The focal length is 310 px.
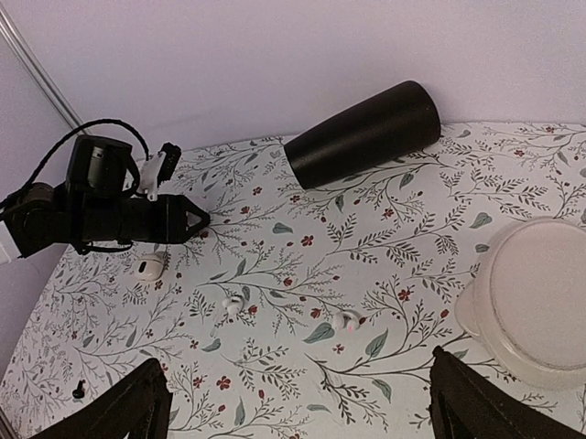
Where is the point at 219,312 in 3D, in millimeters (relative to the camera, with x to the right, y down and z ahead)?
(-93, 117, 369)

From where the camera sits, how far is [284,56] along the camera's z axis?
0.443 meters

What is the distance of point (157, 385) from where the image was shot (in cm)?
8.8

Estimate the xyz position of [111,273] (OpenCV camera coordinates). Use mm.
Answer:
(-331, 100, 493)

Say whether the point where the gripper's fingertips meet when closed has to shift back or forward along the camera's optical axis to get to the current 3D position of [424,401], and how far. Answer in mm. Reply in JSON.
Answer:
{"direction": "forward", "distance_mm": 136}

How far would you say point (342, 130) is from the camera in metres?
0.392

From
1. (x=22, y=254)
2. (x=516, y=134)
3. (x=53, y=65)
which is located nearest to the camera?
(x=22, y=254)

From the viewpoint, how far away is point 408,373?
252 mm

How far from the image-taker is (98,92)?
58.9 cm

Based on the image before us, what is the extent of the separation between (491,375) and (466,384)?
0.723 ft

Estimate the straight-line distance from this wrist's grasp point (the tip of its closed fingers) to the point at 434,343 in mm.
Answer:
224

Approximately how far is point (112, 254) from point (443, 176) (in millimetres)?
582

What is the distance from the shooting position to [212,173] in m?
0.570

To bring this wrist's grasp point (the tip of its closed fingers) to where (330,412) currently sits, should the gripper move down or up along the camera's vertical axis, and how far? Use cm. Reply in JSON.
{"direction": "down", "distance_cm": 13.0}

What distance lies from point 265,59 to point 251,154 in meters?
0.177

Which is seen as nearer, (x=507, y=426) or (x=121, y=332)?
(x=507, y=426)

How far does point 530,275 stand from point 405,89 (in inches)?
10.97

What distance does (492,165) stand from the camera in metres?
0.364

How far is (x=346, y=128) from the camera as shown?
39.1cm

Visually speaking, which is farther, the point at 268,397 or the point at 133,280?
the point at 133,280

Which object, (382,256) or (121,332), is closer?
(382,256)

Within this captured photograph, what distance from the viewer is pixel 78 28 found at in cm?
45.4

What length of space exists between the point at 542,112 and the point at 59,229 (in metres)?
0.682

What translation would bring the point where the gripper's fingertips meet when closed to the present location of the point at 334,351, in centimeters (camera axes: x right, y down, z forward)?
(3.9, 8.2, 19.9)

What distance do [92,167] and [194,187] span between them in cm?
27.7

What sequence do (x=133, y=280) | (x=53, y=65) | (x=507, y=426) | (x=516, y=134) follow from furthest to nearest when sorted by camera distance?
(x=53, y=65) > (x=133, y=280) > (x=516, y=134) > (x=507, y=426)

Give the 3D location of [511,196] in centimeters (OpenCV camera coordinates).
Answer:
(27.2, -2.7, 32.5)
